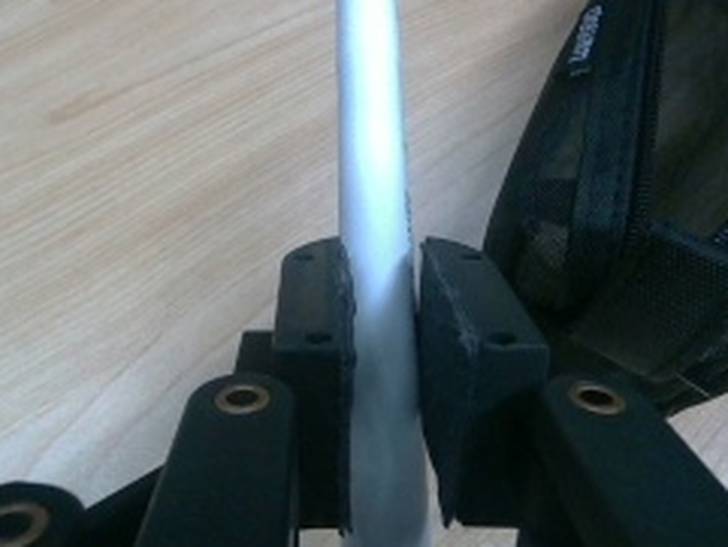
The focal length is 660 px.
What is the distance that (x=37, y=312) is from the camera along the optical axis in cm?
18.0

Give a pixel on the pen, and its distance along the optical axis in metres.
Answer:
(376, 216), 0.109 metres

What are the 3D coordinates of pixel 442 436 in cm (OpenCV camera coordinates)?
(1.0, 2.2, 8.8)

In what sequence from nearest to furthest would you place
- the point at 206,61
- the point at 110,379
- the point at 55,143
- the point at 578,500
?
the point at 578,500
the point at 110,379
the point at 55,143
the point at 206,61

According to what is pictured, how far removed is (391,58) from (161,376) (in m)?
0.103

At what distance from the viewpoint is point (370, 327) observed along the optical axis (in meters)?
0.101

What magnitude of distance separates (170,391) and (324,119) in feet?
0.341

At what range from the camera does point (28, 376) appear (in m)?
0.171

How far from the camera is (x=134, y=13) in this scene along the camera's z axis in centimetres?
24.4

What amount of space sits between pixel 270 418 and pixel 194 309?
12.0 cm

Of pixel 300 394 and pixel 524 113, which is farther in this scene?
pixel 524 113

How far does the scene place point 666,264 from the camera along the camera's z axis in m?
0.104

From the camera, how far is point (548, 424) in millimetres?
73

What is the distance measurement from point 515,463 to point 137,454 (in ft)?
0.371

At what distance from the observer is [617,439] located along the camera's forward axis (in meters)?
0.069

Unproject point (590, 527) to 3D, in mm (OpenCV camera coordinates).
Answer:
(21, 24, 62)

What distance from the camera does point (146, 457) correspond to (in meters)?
0.162

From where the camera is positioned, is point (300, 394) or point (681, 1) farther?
point (681, 1)
